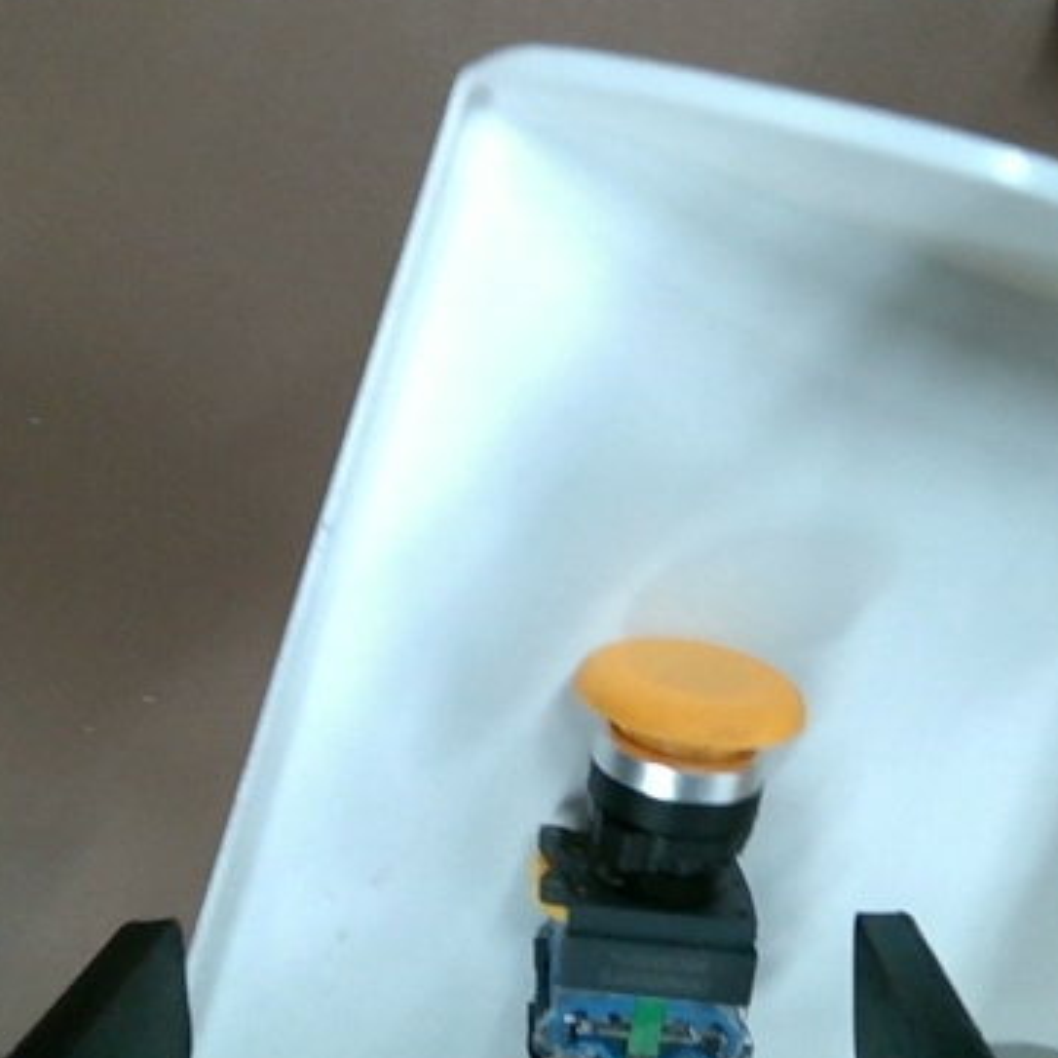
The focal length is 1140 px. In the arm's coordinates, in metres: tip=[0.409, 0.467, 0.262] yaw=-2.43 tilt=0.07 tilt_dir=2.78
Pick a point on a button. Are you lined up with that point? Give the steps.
Button: at (664, 884)
Spot straight below the gripper: (525, 803)
Gap right in the picture ≈ 0.024 m
Gap up in the picture ≈ -0.005 m
Picture right, in the arm's axes = (cos(yaw), sin(yaw)) = (cos(-2.43), sin(-2.43)) = (-0.757, -0.653)
Picture up, in the arm's axes = (-sin(yaw), cos(yaw)) = (0.653, -0.757)
Move = gap right · picture right + gap up · picture up = 0.024 · (-0.757, -0.653) + (-0.005) · (0.653, -0.757) = (-0.021, -0.012) m
Target = tip + move = (0.409, 0.467) + (-0.021, -0.012) = (0.388, 0.455) m
Length of the move = √((-0.021)² + (-0.012)²) = 0.024 m
Lined up (within 0.02 m)? 0.024 ≥ 0.02, so no
